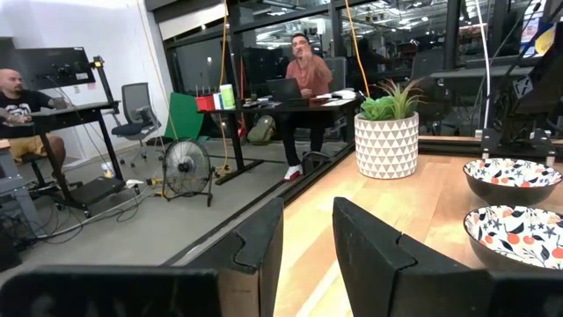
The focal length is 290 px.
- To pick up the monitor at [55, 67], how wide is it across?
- 341 millimeters.
